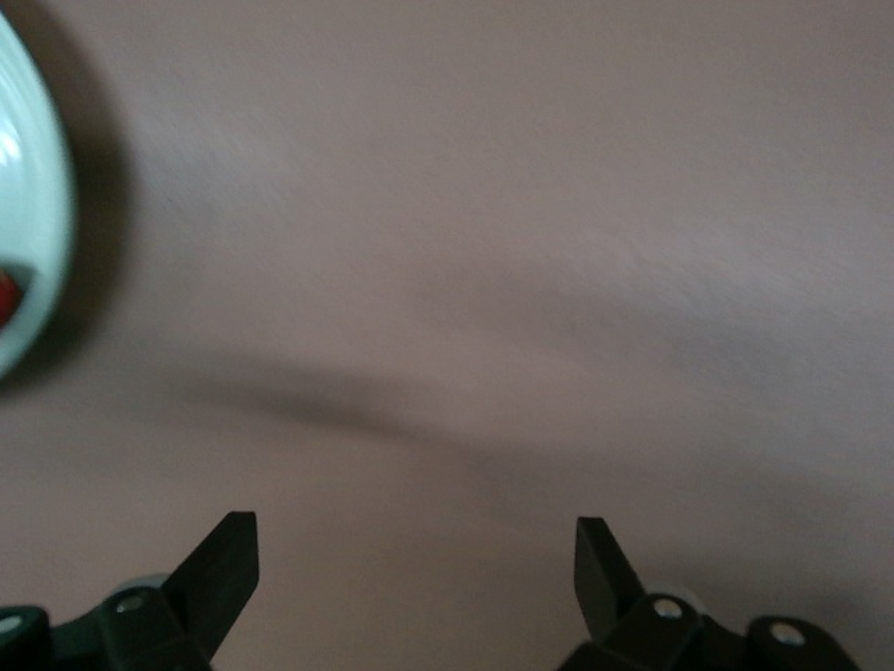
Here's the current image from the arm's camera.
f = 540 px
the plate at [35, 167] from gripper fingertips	8in
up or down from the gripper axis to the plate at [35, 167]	up
